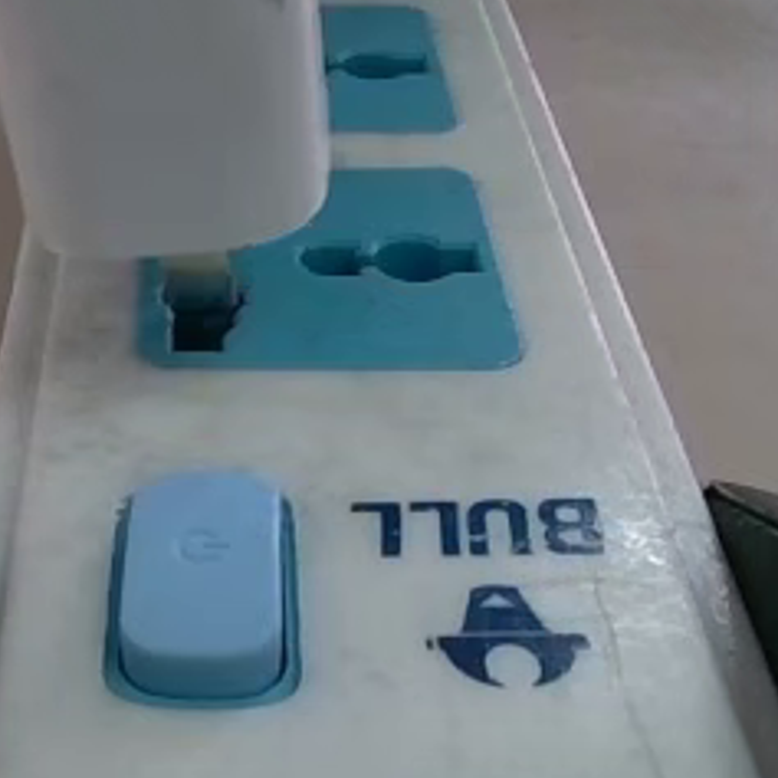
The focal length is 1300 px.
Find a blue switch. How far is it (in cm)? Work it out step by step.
Position in the image: (198, 605)
Endpoints: (116, 587), (290, 587)
Apparent span = 290 - 116 = 174 px
Physical span ~ 1.2 cm
Depth = focal length * physical span / apparent span = 1300 * 1.2 / 174 = 9.0 cm
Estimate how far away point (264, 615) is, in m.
0.086
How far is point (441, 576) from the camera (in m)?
0.092
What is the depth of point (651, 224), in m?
0.178
